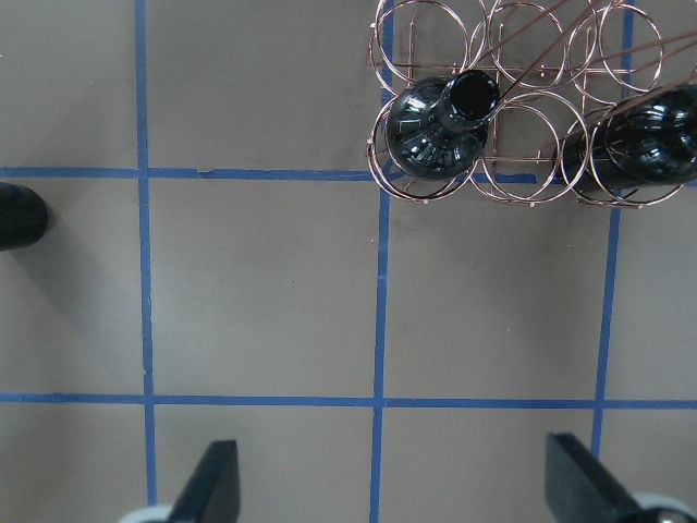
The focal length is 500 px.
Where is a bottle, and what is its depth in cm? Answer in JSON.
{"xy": [427, 120], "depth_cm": 32.8}
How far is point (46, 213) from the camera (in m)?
0.511
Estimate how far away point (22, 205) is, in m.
0.476
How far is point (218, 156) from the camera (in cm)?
50.7
